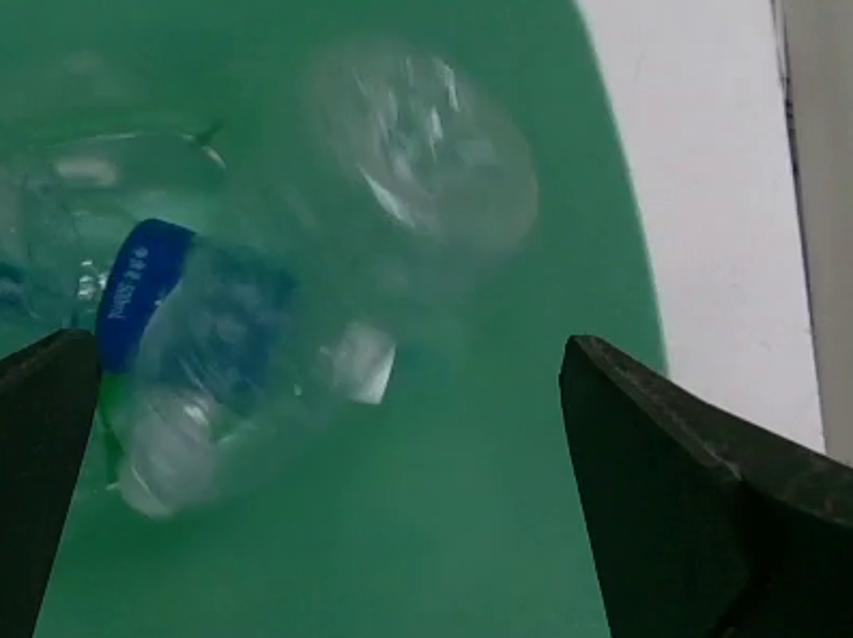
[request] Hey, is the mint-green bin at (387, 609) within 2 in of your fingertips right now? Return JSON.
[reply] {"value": false}
